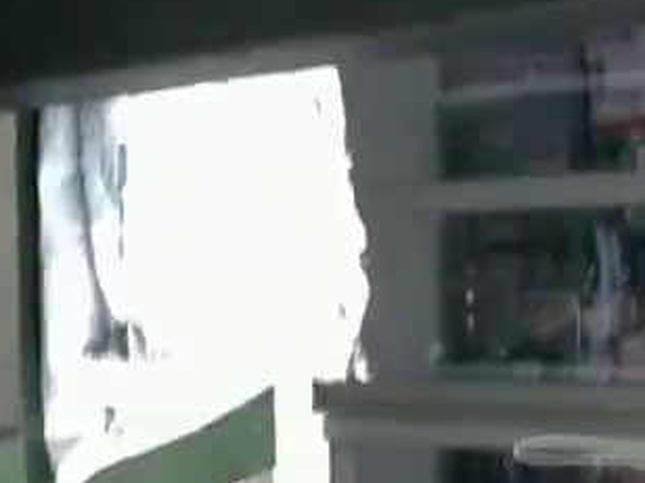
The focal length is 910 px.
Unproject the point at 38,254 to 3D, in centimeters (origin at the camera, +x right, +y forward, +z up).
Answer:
(-14.4, 44.8, -0.6)

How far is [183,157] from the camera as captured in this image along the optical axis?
18.94 inches

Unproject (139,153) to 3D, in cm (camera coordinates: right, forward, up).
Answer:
(-9.2, 45.2, 4.3)

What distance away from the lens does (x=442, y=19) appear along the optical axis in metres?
0.31

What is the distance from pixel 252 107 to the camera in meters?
0.54

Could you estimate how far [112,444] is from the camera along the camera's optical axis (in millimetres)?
482

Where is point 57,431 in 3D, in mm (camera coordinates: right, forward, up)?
(-140, 458, -100)

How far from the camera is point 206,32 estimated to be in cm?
33.4

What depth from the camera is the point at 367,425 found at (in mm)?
2556

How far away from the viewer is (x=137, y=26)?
344 mm

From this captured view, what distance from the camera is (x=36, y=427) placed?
45.5 cm

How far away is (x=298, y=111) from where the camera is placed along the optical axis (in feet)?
1.91
